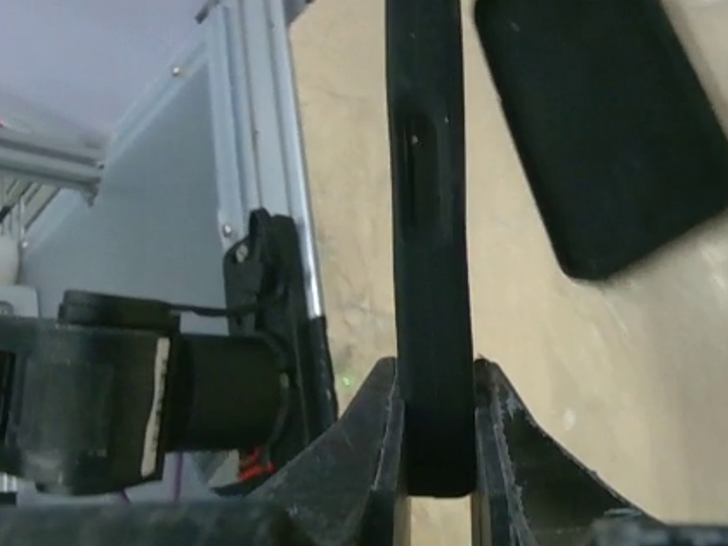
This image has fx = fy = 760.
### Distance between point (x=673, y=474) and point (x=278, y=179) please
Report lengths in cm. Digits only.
30.1

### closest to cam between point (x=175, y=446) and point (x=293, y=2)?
point (x=175, y=446)

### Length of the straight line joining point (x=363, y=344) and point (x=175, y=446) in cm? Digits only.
10.3

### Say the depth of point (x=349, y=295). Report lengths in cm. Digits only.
40.4

